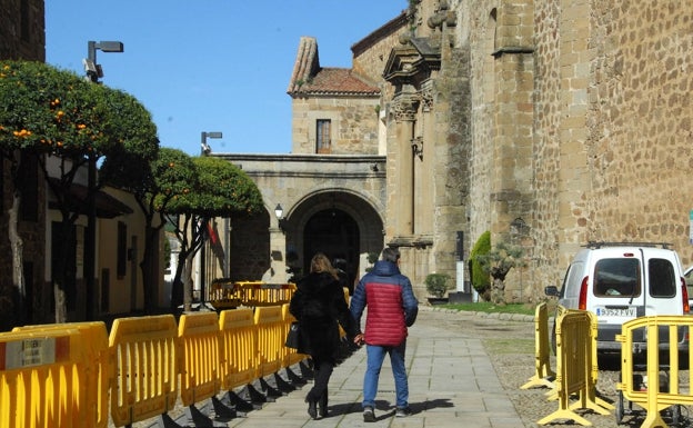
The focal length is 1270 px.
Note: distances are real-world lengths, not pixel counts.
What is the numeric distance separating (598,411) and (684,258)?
37.5ft

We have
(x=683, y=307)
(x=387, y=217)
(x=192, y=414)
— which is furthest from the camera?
(x=387, y=217)

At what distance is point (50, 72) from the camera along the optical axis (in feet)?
73.7

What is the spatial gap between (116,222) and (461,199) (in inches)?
468

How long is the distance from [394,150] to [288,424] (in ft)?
135

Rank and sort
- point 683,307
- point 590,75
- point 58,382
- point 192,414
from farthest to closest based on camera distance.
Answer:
point 590,75, point 683,307, point 192,414, point 58,382

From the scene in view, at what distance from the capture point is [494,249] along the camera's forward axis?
1371 inches

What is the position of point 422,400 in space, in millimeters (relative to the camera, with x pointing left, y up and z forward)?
(-823, -2018, 13758)

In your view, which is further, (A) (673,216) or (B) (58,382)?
(A) (673,216)

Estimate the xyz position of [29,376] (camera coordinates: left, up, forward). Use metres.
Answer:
(1.75, -0.89, 7.00)

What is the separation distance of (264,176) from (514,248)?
883 inches

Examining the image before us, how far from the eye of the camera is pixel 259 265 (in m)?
57.0

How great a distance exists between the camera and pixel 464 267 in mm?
42188

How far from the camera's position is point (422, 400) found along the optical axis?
542 inches

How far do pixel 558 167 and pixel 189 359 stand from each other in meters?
22.4

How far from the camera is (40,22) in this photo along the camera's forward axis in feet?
90.3

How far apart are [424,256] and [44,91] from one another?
25.6 m

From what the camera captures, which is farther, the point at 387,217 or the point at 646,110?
the point at 387,217

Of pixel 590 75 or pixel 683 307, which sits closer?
pixel 683 307

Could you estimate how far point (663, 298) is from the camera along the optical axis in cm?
1697

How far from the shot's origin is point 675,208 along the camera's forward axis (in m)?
23.6

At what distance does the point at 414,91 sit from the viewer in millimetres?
47656

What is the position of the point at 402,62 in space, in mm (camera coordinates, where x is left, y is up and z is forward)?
(-2093, 5638, 47469)
